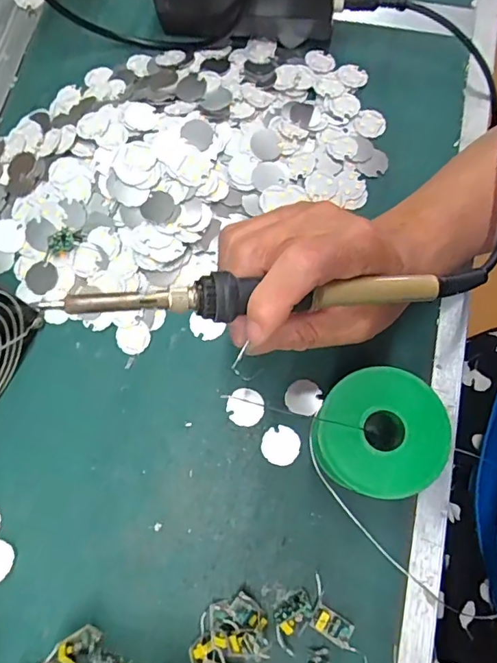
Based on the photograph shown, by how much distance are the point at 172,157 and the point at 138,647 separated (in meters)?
0.327

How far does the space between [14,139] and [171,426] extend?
258 mm

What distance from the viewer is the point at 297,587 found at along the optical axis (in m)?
0.313

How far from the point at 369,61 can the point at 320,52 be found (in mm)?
43

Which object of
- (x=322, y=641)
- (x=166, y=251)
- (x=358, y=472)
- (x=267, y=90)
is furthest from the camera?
(x=267, y=90)

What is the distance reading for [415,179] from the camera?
38.7cm

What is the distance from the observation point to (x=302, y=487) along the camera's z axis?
1.075ft

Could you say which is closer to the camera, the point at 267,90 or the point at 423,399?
the point at 423,399

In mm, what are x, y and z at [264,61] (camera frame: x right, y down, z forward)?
(12, -221, 405)

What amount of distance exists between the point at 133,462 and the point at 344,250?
209 millimetres

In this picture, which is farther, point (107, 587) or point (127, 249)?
point (127, 249)

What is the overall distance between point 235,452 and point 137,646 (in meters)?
0.131

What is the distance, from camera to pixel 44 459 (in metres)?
0.336

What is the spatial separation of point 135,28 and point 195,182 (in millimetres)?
167

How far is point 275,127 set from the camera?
387 mm

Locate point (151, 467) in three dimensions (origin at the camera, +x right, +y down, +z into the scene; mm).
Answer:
(-65, 91, 333)

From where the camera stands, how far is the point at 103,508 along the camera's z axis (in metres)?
0.330

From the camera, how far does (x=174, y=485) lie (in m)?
0.330

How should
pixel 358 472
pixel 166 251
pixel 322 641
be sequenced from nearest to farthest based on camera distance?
pixel 358 472, pixel 322 641, pixel 166 251

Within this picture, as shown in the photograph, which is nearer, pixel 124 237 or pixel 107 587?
pixel 107 587

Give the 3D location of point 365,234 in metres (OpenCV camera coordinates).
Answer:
(0.053, -0.044, 0.226)

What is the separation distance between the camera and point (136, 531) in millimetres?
326

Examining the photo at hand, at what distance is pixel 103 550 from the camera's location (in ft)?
1.066
